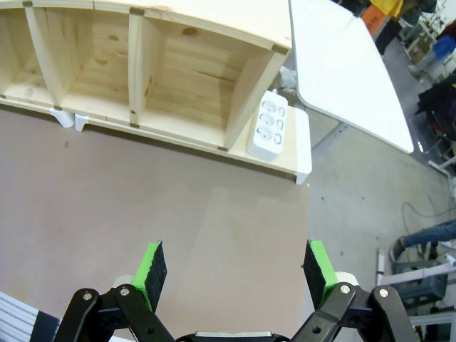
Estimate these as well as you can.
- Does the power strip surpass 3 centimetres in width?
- Yes
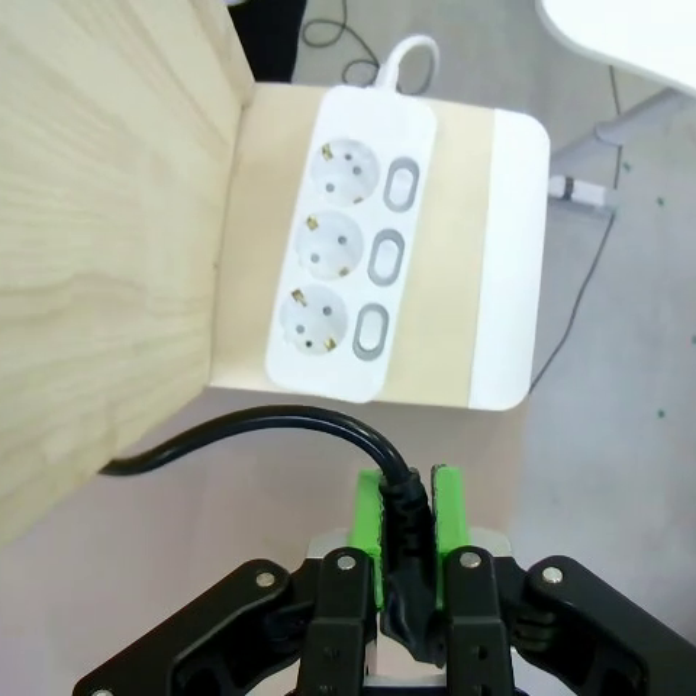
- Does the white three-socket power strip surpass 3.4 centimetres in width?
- Yes
